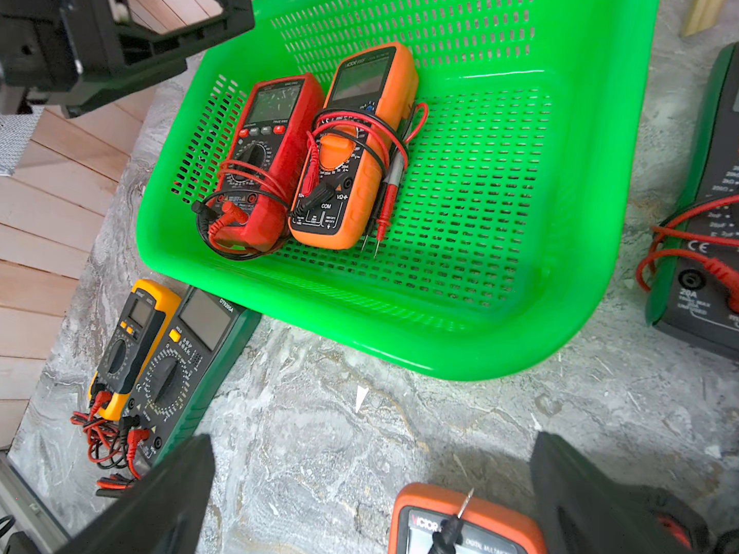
**Question:** Aligning with the red multimeter at (270, 153). Lateral correction? Vertical correction, in cm?
**Answer:** 10.0 to the left, 2.6 up

**Question:** What tool-frame translation puts the tip on the orange multimeter at (355, 157), in cm?
**Answer:** 1.8 to the left, 3.2 up, 22.1 forward

**Question:** Tool tip moves 10 centimeters along its heading. Still short of the green basket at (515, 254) afterwards? Answer yes or no.
**Answer:** Yes.

**Question:** For alignment with the green basket, is a rightward move of the end effector required? Answer yes or no.
**Answer:** Yes.

**Question:** Depth reading at the red multimeter at (270, 153), in cm? Just the number.
**Answer:** 32.1

